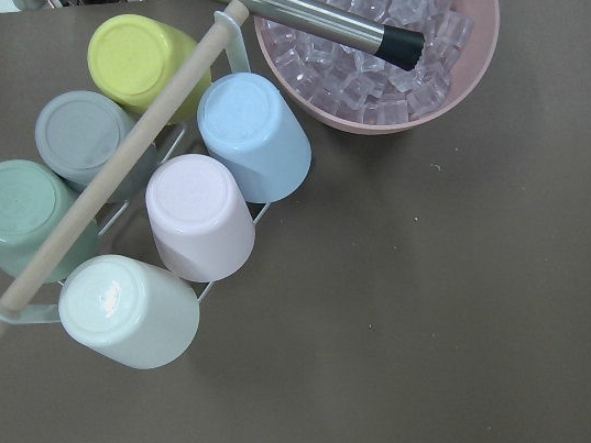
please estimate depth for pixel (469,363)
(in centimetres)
46.6
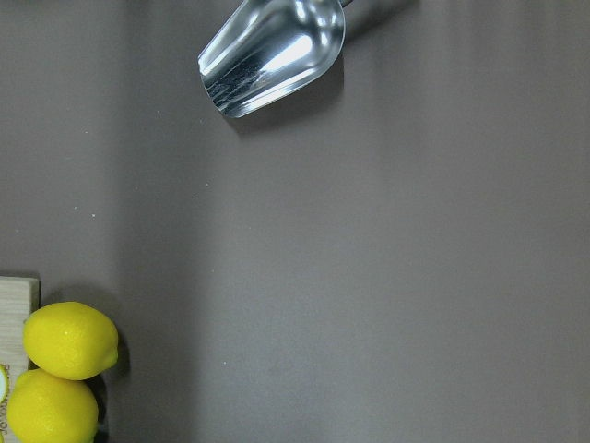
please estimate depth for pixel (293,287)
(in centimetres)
42.9
